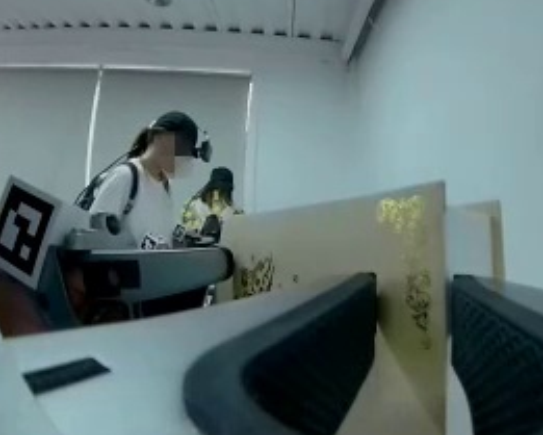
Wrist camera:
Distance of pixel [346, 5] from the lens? 2.22 m
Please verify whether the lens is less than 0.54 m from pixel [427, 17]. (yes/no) No
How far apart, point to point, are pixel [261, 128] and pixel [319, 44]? 1.04 m
